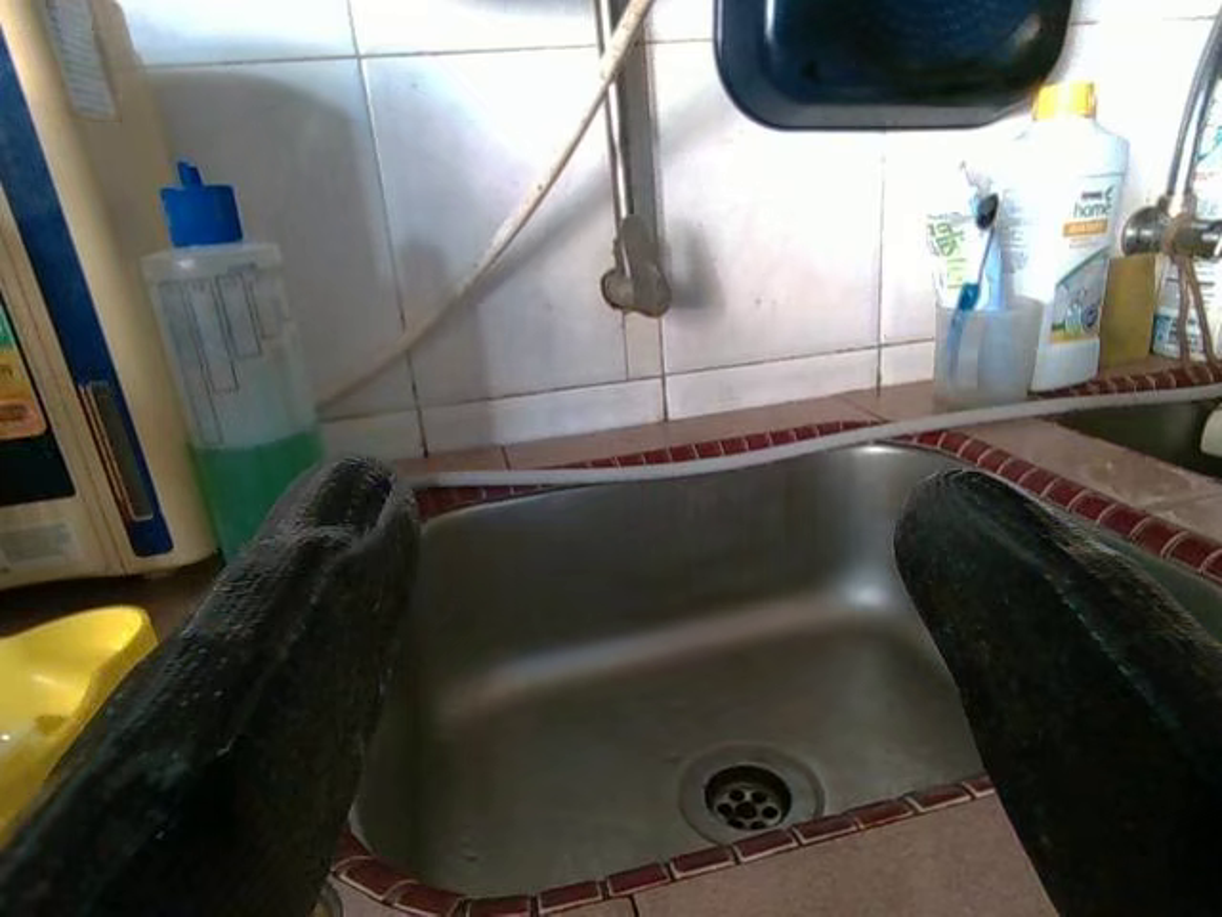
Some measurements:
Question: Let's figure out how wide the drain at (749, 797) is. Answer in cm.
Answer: Roughly 4.7 cm.

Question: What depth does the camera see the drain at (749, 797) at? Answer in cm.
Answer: Roughly 44.9 cm.

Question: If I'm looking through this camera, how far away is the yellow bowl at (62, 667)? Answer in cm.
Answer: Roughly 24.1 cm.

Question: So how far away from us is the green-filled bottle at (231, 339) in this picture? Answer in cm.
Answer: Roughly 33.9 cm.

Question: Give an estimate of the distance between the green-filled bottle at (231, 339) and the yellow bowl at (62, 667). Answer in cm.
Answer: Roughly 15.5 cm.

